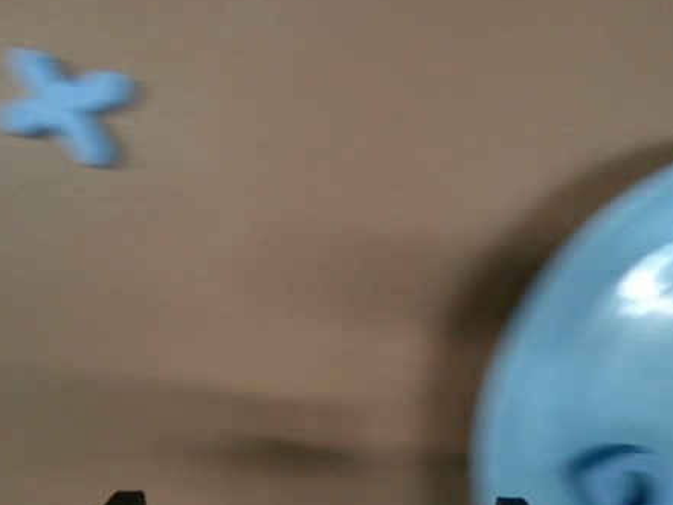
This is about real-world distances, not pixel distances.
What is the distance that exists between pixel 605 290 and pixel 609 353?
22 millimetres

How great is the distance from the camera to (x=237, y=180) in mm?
195

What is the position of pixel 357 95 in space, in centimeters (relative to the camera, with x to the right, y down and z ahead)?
(0.7, -5.0, 19.4)

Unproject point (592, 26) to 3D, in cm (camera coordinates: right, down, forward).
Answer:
(8.3, -7.3, 19.4)

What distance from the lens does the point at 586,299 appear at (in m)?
0.192

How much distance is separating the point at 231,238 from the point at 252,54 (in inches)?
2.30

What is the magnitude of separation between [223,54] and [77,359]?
0.110m

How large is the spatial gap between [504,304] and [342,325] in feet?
0.183

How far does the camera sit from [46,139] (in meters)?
0.192

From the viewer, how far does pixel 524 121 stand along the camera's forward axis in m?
0.196

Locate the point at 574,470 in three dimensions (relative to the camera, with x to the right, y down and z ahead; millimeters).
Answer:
(83, 76, 198)

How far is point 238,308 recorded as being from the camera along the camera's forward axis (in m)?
0.197

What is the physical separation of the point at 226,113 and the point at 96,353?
0.090 metres

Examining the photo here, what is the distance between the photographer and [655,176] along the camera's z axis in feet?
0.651

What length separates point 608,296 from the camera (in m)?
0.193

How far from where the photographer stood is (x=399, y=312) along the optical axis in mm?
199

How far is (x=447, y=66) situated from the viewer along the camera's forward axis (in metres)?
0.194

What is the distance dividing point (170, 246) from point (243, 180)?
3.2 centimetres
